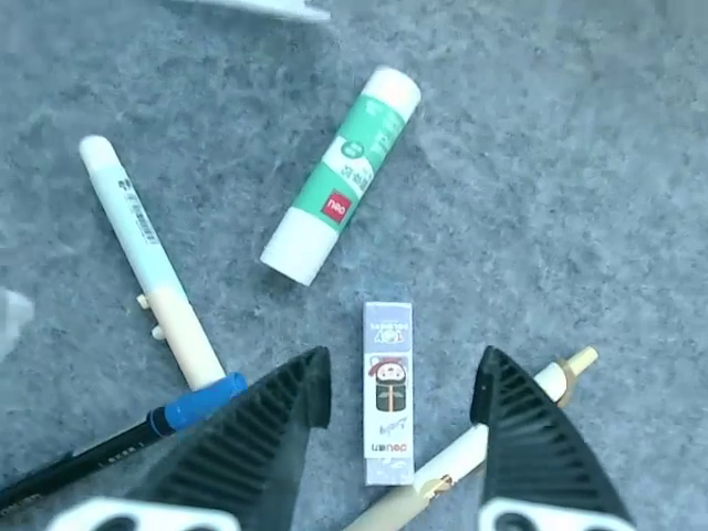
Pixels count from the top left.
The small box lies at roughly 16.6cm from the camera.
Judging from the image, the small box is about 5.9cm long.
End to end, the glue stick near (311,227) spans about 8.1cm.
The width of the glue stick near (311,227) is 1.8cm.
